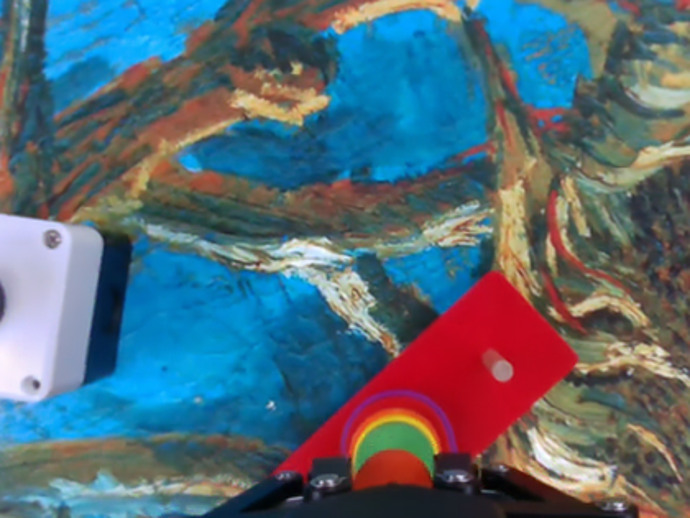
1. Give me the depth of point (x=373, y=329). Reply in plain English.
Around 34.7 cm.
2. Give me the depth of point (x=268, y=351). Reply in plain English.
Around 35.1 cm.
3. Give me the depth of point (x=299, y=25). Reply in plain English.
Around 35.2 cm.
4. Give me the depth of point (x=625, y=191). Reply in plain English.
Around 33.7 cm.
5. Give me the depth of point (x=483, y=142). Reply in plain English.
Around 34.4 cm.
